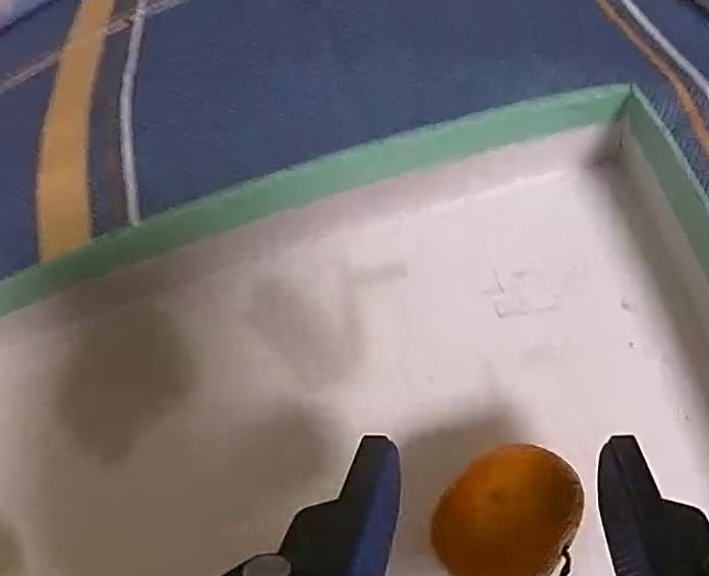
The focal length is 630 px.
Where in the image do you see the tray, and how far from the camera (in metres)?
[335, 190], 0.178 metres

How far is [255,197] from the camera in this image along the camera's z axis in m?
0.176

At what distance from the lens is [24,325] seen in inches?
7.98

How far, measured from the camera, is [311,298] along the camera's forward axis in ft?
0.609

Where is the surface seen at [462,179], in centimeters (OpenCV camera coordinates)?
(3.1, -3.2, 18.0)

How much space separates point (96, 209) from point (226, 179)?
56mm

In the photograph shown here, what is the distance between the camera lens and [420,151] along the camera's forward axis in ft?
0.558

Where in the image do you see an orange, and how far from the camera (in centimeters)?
(510, 521), 11.6 centimeters

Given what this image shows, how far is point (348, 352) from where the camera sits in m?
0.175

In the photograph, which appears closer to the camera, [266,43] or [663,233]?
[663,233]

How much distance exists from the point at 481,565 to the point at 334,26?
0.658 feet

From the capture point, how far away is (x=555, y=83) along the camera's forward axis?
0.196 metres

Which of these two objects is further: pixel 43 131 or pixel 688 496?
pixel 43 131

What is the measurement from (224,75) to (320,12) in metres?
0.047

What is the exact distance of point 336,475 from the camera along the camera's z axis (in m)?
0.162

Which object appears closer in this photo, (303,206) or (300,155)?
(303,206)

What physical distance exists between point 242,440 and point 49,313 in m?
0.088

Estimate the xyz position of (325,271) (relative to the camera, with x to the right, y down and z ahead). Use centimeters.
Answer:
(-0.9, -0.5, 18.8)

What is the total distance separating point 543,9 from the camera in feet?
0.702
